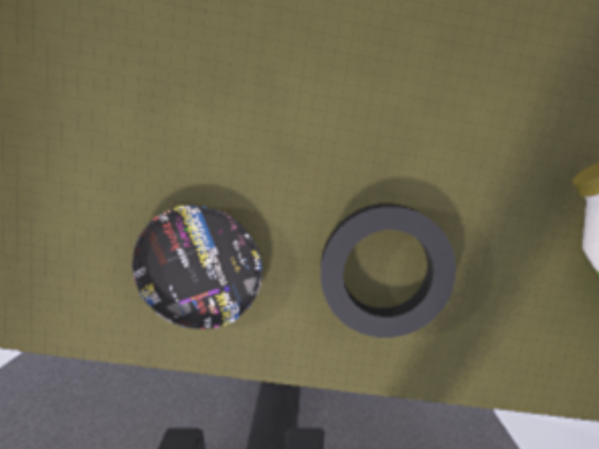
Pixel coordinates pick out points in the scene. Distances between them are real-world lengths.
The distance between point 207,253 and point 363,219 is 0.136 metres.
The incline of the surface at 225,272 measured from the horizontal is 0°.
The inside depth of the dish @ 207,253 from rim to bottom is 0.013 metres.
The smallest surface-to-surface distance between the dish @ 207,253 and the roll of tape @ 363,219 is 0.049 metres.
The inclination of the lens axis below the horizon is 81°.
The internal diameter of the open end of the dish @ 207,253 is 0.104 metres.
